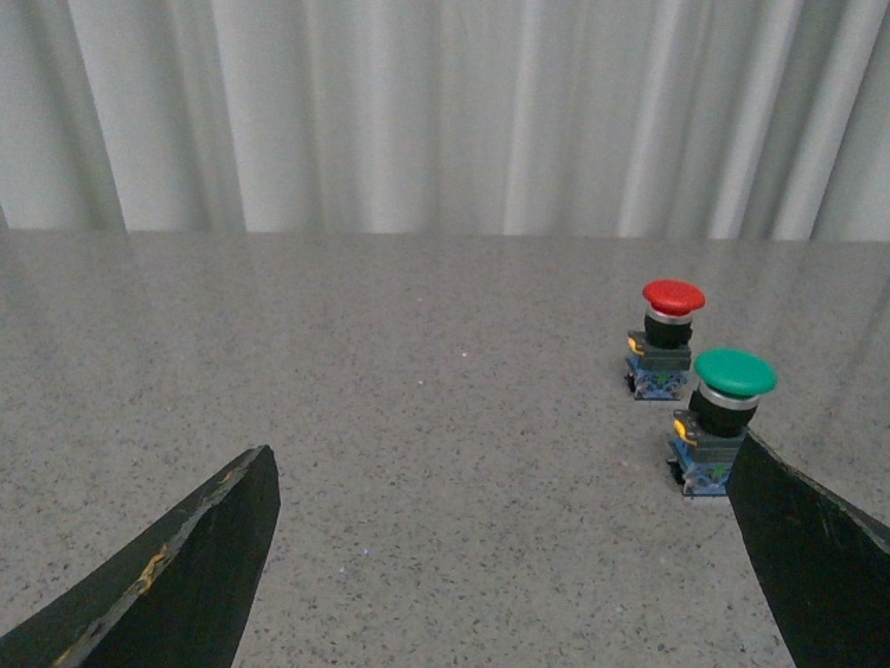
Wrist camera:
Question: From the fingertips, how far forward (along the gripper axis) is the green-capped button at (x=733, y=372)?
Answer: 15.4cm

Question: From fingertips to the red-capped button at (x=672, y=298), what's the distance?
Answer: 28.6cm

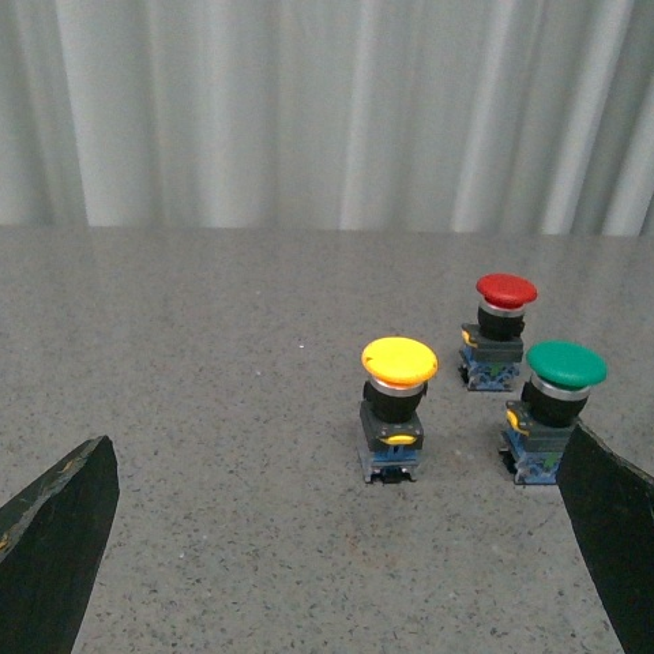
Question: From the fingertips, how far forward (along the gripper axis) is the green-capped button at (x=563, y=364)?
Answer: 15.5cm

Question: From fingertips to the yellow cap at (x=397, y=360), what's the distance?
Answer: 18.3cm

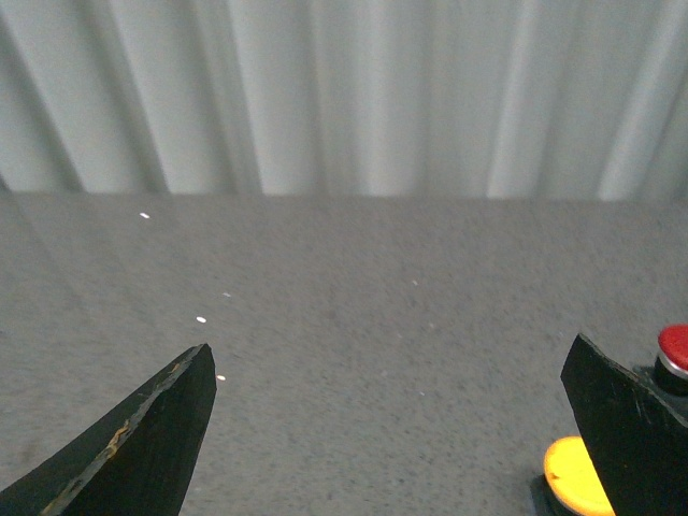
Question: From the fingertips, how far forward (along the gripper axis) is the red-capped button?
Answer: 13.0cm

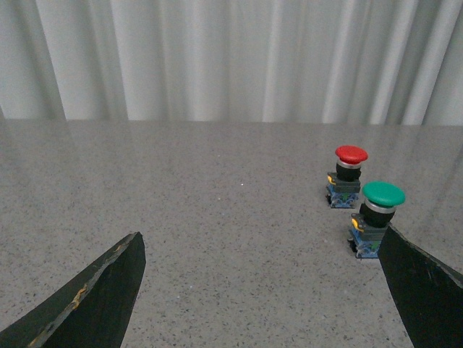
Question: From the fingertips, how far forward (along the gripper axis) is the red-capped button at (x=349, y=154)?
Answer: 24.1cm

